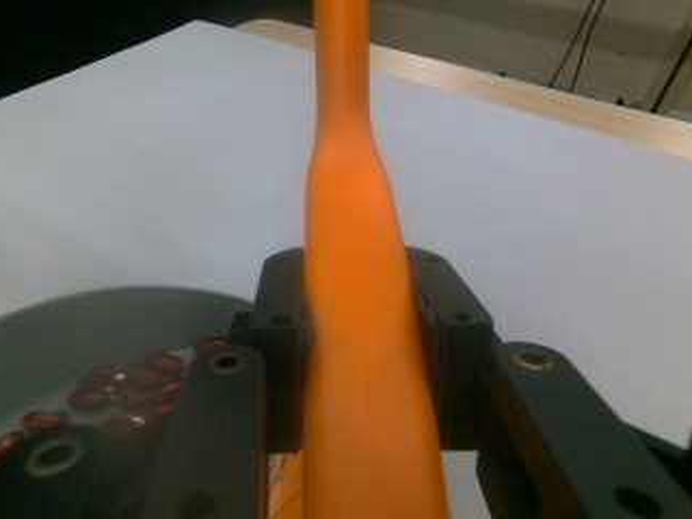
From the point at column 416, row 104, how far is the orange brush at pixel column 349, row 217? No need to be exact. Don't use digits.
eleven inches
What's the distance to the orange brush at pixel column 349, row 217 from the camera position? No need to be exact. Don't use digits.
five inches
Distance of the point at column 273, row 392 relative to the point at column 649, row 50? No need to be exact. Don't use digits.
fifty-seven inches
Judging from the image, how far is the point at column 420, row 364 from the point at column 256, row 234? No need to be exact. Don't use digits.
seven inches
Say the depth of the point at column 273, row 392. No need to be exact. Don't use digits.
three inches
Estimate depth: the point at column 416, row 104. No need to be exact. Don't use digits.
fifteen inches
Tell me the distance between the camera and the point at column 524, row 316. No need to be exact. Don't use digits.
nine inches
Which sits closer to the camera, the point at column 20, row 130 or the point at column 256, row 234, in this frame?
the point at column 256, row 234
